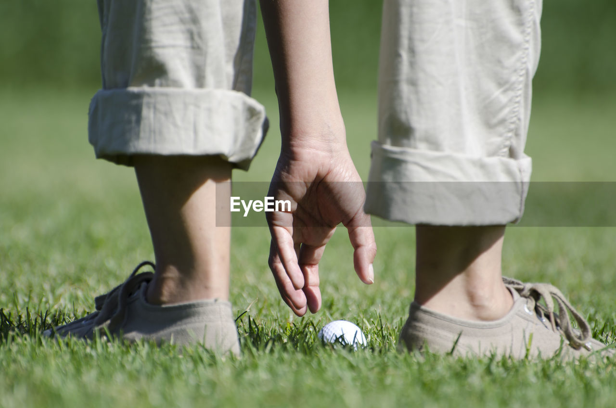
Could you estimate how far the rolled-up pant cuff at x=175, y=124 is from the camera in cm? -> 76.7cm
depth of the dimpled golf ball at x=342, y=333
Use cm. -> 89.3cm
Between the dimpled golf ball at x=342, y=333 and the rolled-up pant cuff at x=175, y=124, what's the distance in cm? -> 26.8cm
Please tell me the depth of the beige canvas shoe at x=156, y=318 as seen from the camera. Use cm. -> 83.2cm
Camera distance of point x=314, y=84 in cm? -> 83.2cm
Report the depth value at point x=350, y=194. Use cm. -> 86.3cm
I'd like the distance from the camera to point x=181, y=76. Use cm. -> 77.3cm
